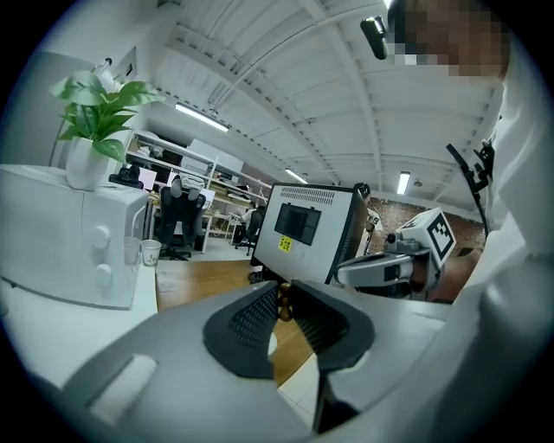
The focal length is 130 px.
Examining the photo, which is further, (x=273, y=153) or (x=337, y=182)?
(x=337, y=182)

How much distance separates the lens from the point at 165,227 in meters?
1.198

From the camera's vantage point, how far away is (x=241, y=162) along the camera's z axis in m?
4.035

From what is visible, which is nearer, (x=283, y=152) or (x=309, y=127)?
(x=309, y=127)

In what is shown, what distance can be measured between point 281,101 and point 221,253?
2969 mm

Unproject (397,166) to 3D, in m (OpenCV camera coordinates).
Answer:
(2.718, -1.252, 2.284)

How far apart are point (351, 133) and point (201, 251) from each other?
349.9 cm

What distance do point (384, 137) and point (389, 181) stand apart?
1.847 meters

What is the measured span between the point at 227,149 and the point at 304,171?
2636mm

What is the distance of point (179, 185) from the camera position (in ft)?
3.609

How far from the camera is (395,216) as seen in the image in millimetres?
3168

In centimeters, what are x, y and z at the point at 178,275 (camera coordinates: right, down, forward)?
(-39.0, 21.3, 40.7)

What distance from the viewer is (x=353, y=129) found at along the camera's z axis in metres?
1.870

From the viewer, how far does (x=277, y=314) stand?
4.01 inches

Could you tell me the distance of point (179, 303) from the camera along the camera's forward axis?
29.3 centimetres

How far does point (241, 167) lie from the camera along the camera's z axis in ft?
13.382

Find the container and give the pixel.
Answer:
(270, 343)
